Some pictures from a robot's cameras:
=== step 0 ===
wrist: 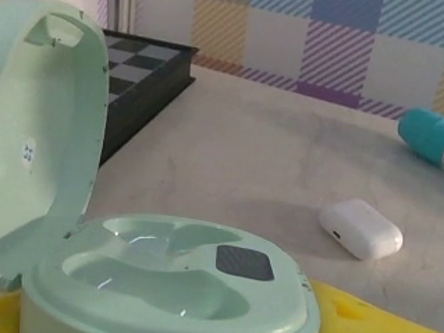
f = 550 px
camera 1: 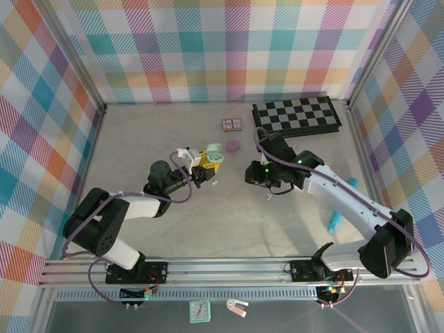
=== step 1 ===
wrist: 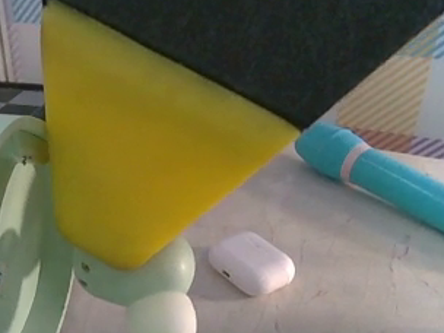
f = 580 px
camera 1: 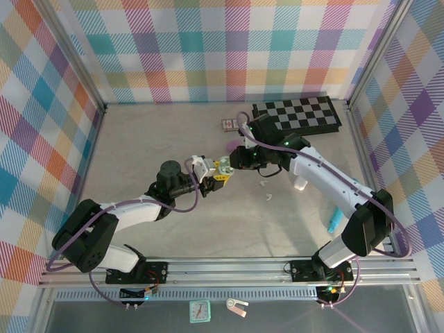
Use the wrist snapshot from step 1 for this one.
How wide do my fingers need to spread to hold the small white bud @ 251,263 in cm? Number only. 5.4
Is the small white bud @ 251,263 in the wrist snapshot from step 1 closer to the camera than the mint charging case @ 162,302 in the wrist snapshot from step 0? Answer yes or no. No
